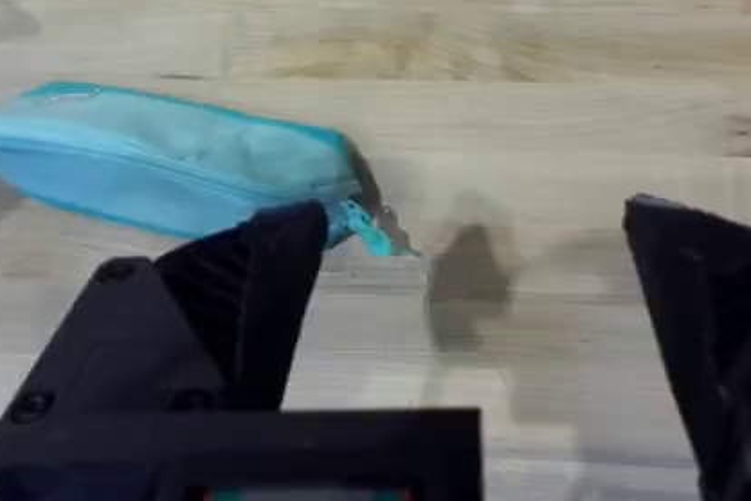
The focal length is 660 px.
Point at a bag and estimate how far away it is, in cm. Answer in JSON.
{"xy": [152, 161], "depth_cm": 32.7}
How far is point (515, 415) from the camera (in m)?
0.383
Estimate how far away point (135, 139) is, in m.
0.331
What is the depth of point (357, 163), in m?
0.417
